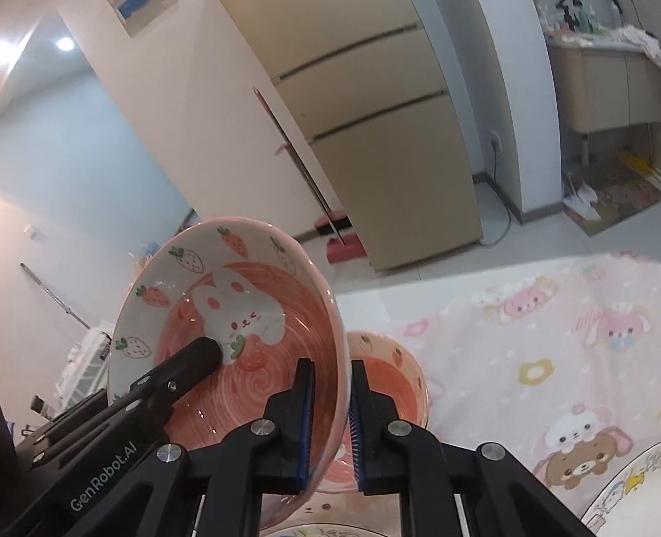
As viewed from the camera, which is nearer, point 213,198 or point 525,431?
point 525,431

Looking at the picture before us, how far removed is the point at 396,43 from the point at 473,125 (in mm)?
828

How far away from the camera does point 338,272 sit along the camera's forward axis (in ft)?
5.10

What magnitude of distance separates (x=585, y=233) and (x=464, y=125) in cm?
81.1

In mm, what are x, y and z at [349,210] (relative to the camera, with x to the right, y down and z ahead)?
(74, -226, 1170)

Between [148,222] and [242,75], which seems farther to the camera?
[148,222]

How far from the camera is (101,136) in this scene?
2259 mm

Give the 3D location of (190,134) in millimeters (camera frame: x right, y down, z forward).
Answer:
(-742, -726, 1407)

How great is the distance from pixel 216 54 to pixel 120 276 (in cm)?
206.2

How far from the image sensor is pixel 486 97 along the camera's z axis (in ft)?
3.48

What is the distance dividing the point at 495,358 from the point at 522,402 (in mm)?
49

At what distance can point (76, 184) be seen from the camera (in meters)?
1.95

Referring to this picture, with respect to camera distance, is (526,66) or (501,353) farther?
(526,66)

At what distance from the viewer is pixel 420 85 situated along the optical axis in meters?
0.83

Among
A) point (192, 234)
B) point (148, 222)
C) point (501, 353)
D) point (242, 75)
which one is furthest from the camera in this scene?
point (148, 222)

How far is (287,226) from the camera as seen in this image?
5.884 ft

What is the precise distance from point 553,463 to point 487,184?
169.9cm

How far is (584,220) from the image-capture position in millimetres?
1061

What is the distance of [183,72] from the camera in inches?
46.01

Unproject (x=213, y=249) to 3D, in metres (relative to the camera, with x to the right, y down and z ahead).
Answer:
(-0.054, -0.009, 0.134)

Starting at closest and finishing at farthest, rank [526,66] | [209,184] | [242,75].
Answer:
[526,66], [242,75], [209,184]

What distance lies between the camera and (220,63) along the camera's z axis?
1.16m

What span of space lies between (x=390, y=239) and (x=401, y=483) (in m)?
1.23
